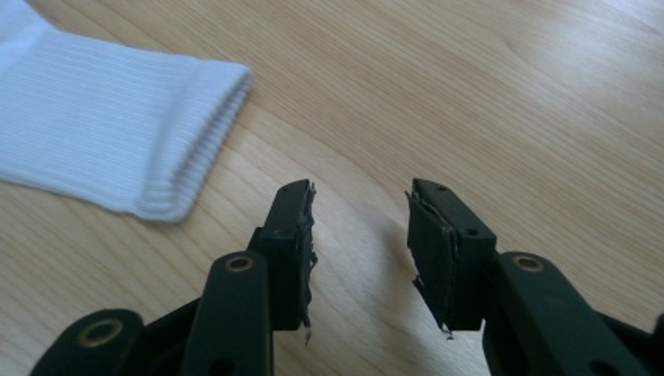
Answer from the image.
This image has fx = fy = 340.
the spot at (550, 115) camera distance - 14.4cm.
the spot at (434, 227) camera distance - 8.0cm.
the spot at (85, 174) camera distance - 12.5cm.
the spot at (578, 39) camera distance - 16.1cm.
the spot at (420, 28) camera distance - 16.3cm.
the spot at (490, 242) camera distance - 7.1cm.
